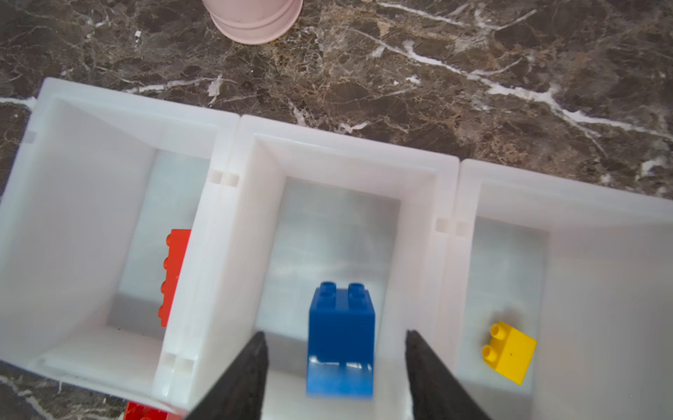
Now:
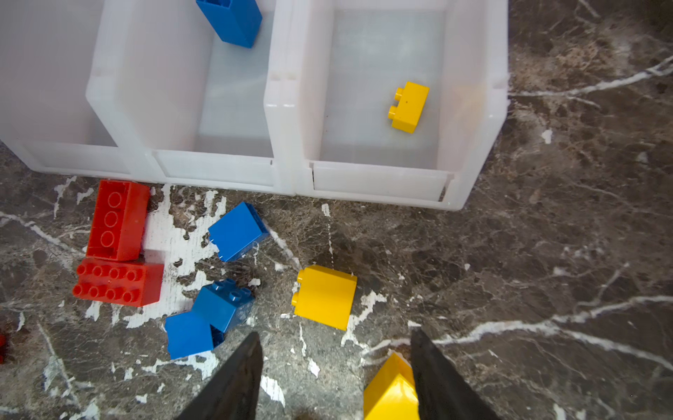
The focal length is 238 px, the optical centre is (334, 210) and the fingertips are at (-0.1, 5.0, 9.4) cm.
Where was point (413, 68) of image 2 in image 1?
[512, 291]
